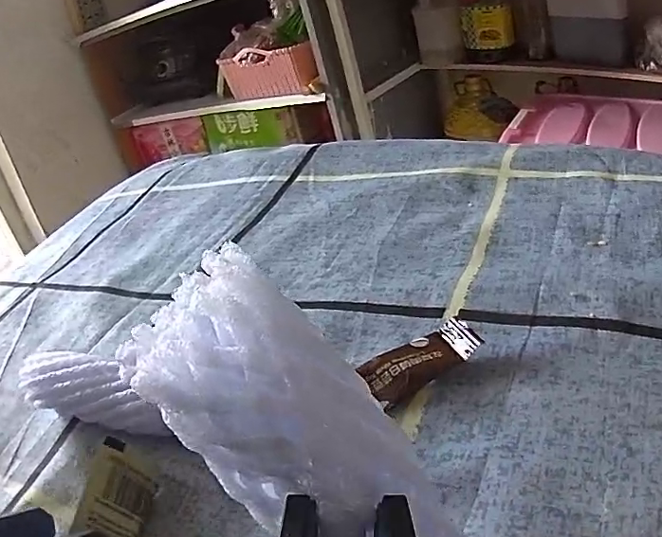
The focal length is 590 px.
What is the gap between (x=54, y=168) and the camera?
4.502 feet

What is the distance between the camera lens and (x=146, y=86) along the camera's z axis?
144.0cm

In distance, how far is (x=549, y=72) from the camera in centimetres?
117.1

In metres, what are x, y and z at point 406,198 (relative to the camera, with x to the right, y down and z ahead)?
(0.051, -0.049, 0.396)

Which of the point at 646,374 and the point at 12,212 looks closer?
the point at 646,374

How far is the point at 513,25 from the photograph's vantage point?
1140mm

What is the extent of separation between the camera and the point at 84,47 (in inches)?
53.31

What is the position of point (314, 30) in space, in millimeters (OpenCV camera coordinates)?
(-31, -443, 1017)

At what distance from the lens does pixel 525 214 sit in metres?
0.343

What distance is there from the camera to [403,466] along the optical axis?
0.115 m

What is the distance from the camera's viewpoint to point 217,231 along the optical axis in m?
0.426

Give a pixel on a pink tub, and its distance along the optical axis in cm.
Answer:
(657, 137), 87.2 cm

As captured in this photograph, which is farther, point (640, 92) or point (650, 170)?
point (640, 92)

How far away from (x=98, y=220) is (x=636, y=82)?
3.457 feet

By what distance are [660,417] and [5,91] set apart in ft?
4.807

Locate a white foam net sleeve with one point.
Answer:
(268, 407)

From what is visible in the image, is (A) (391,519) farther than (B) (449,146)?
No

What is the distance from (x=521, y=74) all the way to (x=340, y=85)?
1.444 ft

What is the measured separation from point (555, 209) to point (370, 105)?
825 mm
